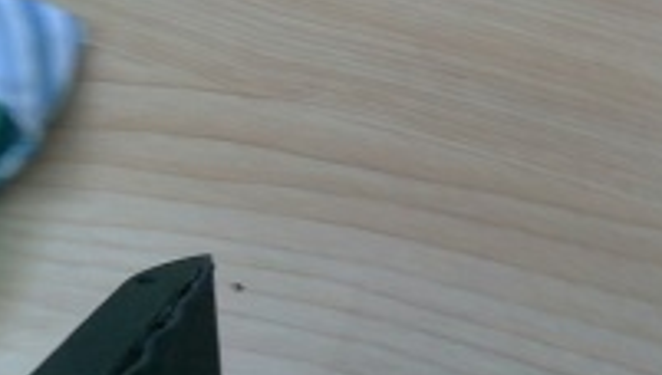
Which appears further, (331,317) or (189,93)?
(189,93)

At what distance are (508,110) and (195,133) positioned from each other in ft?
0.23

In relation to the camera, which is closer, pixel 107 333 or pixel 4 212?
pixel 107 333

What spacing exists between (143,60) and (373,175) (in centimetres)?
6.4

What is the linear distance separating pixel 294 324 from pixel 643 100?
0.303ft

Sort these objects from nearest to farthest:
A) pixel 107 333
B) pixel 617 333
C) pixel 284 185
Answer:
pixel 107 333
pixel 617 333
pixel 284 185

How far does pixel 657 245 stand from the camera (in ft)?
0.44

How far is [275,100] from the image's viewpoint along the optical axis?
0.539ft

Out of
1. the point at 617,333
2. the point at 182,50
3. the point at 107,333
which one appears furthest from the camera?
the point at 182,50

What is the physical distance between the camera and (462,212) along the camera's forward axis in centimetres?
14.3

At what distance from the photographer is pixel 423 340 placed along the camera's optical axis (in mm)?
127

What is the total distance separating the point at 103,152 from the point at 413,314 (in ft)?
0.25

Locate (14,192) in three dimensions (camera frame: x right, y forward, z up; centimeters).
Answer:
(-6.5, 15.5, -0.1)

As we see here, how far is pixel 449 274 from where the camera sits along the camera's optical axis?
135 mm

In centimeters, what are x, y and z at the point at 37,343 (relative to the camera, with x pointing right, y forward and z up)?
(-5.3, 13.4, -2.9)

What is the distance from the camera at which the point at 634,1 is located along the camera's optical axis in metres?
0.17

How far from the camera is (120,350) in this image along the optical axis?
0.07 m

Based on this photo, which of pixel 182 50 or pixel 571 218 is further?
pixel 182 50

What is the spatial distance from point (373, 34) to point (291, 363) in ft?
0.28

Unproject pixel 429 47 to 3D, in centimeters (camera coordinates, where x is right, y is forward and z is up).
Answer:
(2.4, 17.1, 3.3)

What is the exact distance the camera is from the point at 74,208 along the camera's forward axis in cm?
15.1

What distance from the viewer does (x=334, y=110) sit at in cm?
16.1

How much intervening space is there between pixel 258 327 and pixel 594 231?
0.223ft
